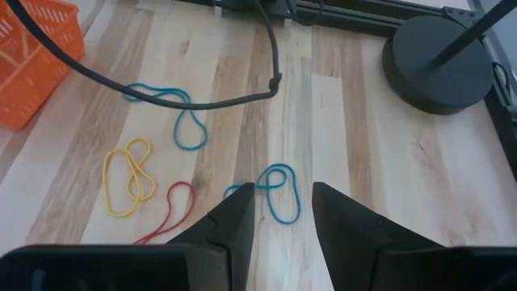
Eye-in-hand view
Query: Can you see if the orange bin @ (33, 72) is left of the fingertips?
Result: yep
Query: How far does the orange bin lie from the point of view of this shot (inches)?
Result: around 10.2 inches
